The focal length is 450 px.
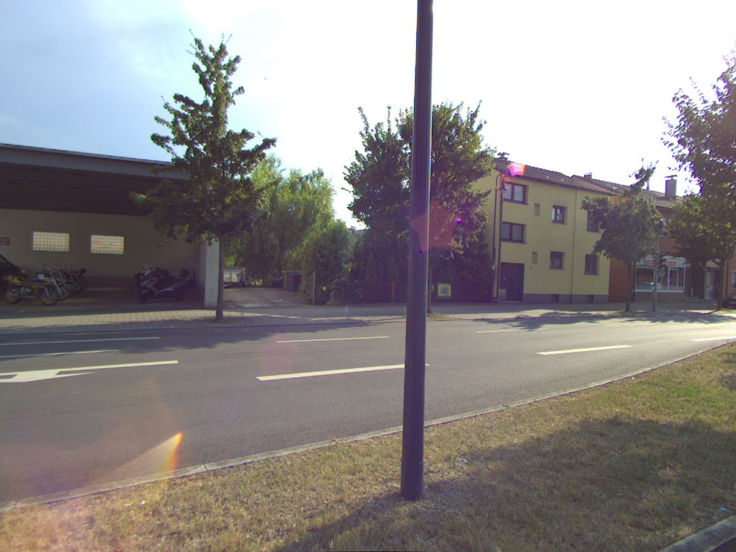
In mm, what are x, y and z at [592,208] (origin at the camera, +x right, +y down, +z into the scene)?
(12009, -3474, 23972)

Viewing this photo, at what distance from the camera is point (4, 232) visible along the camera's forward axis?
30.3 m

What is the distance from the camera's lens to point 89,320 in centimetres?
1270

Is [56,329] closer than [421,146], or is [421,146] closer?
[421,146]

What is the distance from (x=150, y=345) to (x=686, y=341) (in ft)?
40.6

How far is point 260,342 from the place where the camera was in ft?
31.8

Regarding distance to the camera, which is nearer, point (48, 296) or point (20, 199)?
point (48, 296)

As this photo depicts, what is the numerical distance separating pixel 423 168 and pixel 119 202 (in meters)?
28.2

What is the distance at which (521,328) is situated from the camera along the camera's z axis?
13.4 metres

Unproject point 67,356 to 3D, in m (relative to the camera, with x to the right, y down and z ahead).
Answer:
(-5.09, 1.31, 7.82)

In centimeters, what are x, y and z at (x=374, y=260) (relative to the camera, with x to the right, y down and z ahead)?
(42, -86, 2667)

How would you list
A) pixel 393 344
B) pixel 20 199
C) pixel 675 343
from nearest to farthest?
1. pixel 393 344
2. pixel 675 343
3. pixel 20 199

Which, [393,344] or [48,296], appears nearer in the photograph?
[393,344]

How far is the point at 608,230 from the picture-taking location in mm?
24197

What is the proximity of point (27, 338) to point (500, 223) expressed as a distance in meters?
22.2

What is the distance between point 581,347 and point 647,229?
17902mm

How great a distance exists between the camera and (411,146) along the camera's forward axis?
2667 mm

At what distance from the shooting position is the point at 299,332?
11.6 meters

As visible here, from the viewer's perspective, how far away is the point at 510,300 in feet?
82.0

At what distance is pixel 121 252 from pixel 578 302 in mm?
30933

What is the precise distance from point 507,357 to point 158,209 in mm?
11157

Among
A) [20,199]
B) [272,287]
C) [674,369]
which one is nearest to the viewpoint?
[674,369]

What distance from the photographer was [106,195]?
22.8 m
